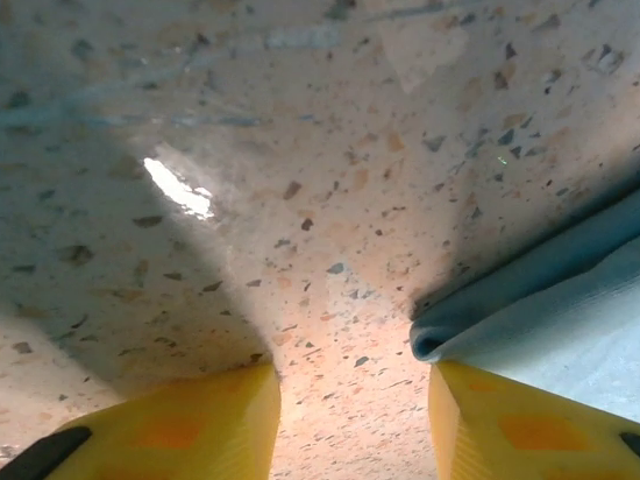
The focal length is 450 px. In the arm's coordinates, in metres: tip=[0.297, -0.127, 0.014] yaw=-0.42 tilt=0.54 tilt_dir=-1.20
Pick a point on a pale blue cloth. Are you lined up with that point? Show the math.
Pale blue cloth: at (602, 318)
Going straight down, the gripper lands at: (343, 357)
Gap right in the image ≈ 0.047 m
Gap up in the image ≈ 0.013 m
Image right, in the arm's axes = (cos(yaw), sin(yaw)) = (cos(-0.42), sin(-0.42)) = (0.913, -0.408)
Image up, in the arm's axes = (-sin(yaw), cos(yaw)) = (0.408, 0.913)
Move = gap right * image right + gap up * image up = 0.047 * (0.913, -0.408) + 0.013 * (0.408, 0.913) = (0.048, -0.007) m
Target = tip + move = (0.297, -0.127) + (0.048, -0.007) = (0.345, -0.134) m
Distance to move = sqrt(0.048^2 + (-0.007)^2) = 0.049 m
Lined up (within 0.02 m)? 0.049 >= 0.02, so no
